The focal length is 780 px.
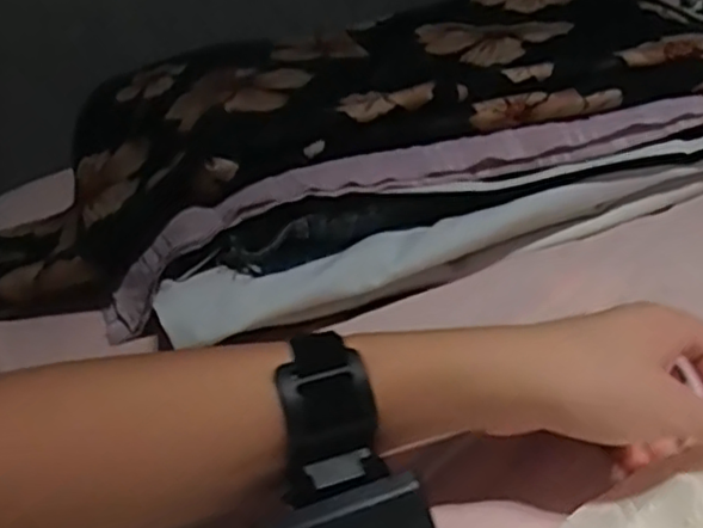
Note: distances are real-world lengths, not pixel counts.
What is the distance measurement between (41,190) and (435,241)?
36.4 centimetres

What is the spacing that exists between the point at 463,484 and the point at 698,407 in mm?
115

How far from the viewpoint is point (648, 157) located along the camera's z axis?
0.554 meters

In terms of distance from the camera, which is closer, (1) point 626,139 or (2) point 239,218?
(2) point 239,218

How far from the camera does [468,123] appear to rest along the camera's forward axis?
1.753 ft

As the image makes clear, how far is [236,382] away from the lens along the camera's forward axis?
0.299 metres

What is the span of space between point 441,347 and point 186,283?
0.728ft

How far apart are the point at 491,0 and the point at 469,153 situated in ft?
0.898

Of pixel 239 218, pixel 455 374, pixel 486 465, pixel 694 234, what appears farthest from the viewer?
pixel 694 234

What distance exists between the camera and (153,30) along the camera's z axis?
1.186 m

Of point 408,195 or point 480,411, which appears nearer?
point 480,411

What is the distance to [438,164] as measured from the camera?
518mm

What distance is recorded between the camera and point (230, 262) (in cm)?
48.2

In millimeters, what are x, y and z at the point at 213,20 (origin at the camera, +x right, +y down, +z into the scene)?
(-220, -385, 1253)

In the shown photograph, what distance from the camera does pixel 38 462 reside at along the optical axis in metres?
0.274

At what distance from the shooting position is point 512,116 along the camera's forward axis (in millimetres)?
542

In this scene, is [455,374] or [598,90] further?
[598,90]

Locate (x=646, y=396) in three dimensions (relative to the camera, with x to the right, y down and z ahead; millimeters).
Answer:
(123, 55, 326)

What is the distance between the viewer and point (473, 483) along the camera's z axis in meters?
0.384

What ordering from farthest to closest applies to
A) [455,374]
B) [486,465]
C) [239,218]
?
[239,218] → [486,465] → [455,374]

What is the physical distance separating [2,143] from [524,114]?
0.815 meters

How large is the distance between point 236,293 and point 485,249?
6.81 inches

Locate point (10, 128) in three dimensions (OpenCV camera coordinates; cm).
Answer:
(-47.5, -18.8, 108.7)
